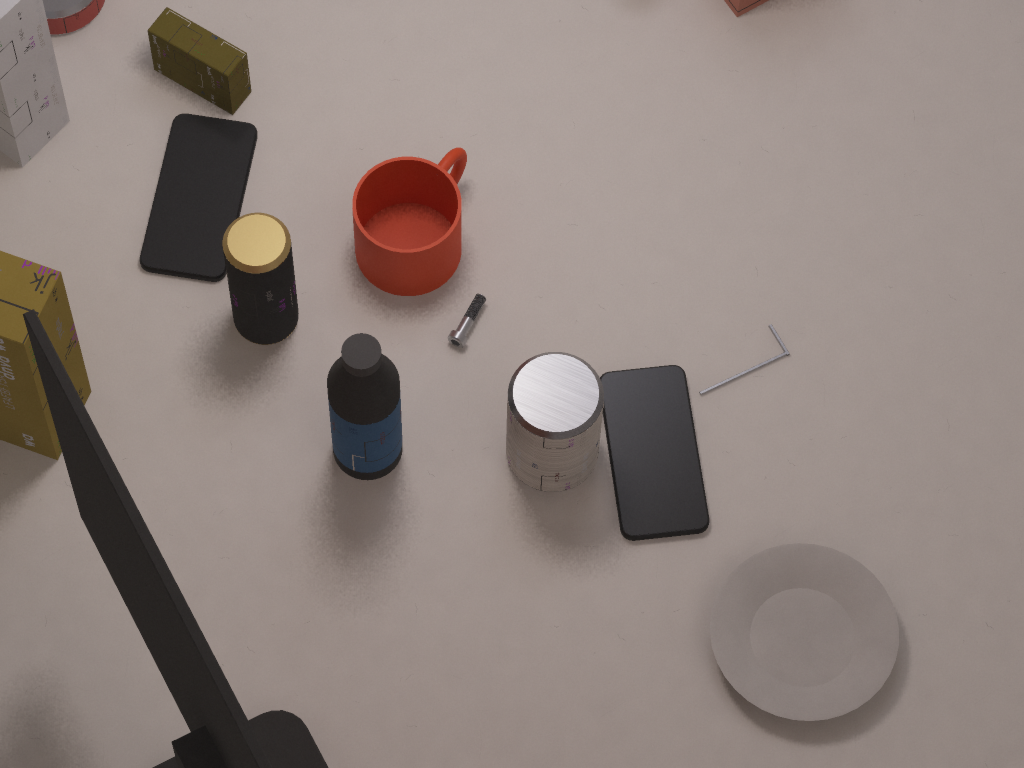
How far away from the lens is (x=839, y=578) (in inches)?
94.33

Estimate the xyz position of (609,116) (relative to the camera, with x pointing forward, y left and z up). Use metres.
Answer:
(2.584, -0.082, 0.225)

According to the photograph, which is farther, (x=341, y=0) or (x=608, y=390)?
(x=341, y=0)

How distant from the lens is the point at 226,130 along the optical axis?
2564 mm

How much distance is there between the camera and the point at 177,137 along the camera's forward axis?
2560 mm

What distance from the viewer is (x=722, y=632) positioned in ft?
7.781

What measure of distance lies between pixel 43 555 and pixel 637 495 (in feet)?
1.538

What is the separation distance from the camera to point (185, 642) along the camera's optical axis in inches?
76.24

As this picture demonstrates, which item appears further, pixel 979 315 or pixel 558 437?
pixel 979 315

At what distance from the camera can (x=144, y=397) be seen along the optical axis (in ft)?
8.091

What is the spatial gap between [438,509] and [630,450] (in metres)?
0.160

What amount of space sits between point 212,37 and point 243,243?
0.797 feet

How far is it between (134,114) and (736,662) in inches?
27.26

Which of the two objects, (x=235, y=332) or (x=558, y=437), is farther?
(x=235, y=332)

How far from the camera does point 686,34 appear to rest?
2620 mm

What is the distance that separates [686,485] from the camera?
243.1 centimetres

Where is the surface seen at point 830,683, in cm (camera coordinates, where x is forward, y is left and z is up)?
(236.5, -24.5, -23.0)
